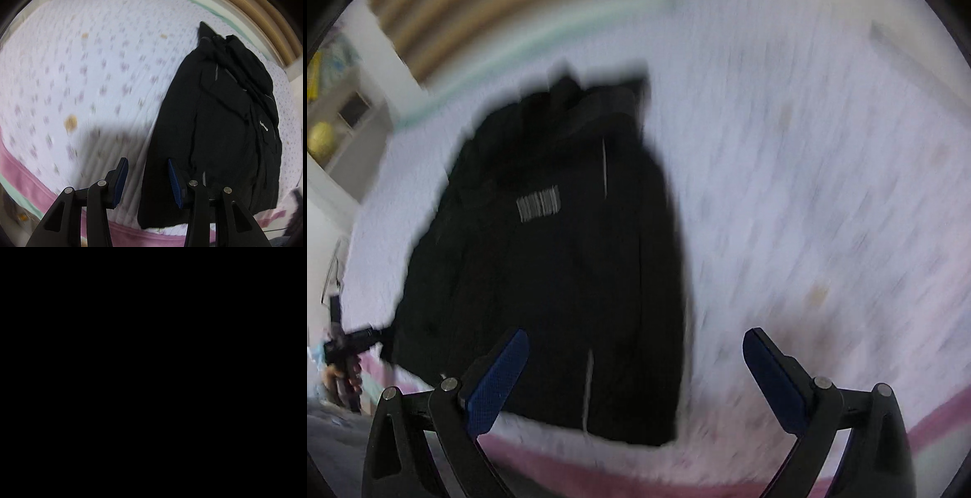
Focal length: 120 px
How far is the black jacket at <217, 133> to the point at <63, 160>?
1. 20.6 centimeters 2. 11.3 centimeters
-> 1. 20.6 centimeters
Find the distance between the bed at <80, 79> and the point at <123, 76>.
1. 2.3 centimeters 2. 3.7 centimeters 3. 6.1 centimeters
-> 3. 6.1 centimeters
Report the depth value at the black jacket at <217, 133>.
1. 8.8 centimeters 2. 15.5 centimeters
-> 2. 15.5 centimeters
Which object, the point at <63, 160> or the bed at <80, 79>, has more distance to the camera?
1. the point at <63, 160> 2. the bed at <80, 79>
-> 2. the bed at <80, 79>
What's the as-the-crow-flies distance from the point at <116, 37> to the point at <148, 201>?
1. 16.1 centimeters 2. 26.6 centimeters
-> 2. 26.6 centimeters
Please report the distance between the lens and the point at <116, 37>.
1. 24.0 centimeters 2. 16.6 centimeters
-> 2. 16.6 centimeters
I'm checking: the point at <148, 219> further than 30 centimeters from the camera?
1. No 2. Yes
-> 1. No
